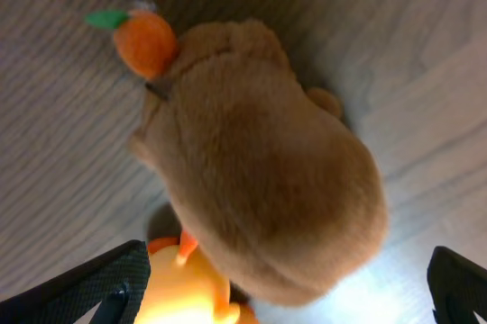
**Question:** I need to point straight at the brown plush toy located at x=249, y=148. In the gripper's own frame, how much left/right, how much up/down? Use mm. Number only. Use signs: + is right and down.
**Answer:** -11, -35

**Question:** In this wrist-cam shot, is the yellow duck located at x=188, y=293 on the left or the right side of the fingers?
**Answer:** left

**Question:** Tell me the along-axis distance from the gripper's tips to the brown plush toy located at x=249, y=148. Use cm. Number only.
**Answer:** 1.6

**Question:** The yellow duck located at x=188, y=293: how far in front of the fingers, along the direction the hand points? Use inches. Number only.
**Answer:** 1.3

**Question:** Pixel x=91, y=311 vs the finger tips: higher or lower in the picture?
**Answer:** lower

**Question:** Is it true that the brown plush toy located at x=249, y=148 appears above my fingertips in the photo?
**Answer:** yes

